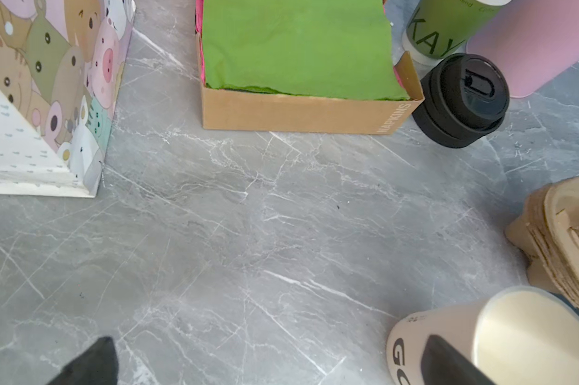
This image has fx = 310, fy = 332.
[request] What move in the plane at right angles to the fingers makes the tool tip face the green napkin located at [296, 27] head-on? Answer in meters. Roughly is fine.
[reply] 0.02m to the right; 0.07m up
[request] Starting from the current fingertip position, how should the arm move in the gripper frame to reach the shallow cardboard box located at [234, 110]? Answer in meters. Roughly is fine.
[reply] 0.03m to the left; 0.01m up; 0.21m forward
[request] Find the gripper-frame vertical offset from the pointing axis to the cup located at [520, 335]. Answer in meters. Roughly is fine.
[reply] 0.10m down
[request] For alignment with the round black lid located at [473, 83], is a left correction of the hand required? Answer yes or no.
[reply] no
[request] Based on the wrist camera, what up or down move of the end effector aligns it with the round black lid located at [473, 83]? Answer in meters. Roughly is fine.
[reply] 0.02m up
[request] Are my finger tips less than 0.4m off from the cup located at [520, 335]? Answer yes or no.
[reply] yes
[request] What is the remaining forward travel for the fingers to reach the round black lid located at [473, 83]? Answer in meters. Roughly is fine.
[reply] 0.27m
